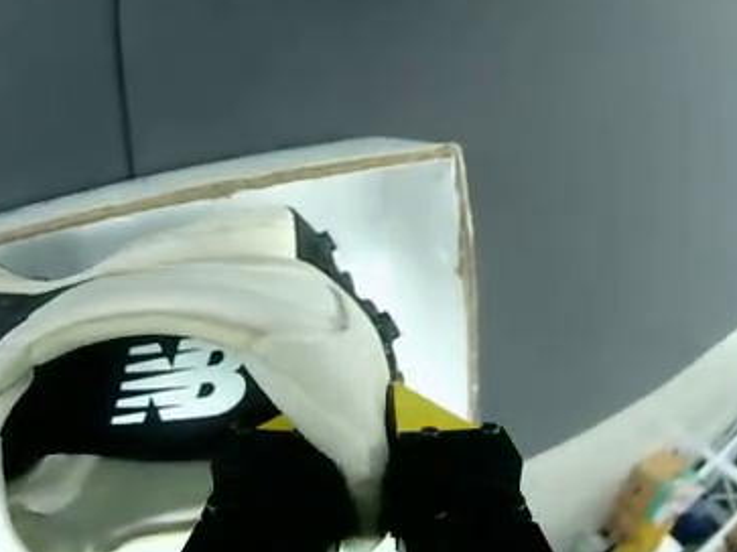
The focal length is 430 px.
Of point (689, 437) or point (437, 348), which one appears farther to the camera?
point (689, 437)

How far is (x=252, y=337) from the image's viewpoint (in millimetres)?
93

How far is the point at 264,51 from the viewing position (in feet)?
0.706

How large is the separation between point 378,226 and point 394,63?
0.439ft

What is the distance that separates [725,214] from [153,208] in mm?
578

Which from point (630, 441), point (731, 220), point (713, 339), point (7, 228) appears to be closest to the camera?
point (7, 228)

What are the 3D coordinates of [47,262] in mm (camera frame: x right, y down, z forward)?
(-122, -1, 131)

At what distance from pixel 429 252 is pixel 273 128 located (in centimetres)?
12.4

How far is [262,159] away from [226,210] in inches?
2.67

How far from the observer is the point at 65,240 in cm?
13.1

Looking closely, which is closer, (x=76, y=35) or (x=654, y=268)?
(x=76, y=35)

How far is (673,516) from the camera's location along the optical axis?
1.711 m

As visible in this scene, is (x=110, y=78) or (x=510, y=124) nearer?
(x=110, y=78)

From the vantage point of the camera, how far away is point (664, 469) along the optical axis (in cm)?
189.7

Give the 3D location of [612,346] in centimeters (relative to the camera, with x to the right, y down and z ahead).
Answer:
(24.4, 7.7, 38.0)

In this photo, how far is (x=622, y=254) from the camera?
0.344m

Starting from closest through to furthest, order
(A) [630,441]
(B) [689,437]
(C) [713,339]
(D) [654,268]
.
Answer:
(D) [654,268]
(C) [713,339]
(A) [630,441]
(B) [689,437]

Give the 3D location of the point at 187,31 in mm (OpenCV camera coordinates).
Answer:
(-104, -136, 199)

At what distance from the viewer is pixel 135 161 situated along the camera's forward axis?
0.215m

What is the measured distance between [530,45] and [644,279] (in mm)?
258

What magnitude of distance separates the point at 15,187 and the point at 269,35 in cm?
18.6

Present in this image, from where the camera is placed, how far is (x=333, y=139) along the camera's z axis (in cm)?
24.3

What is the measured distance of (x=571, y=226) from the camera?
0.315 metres
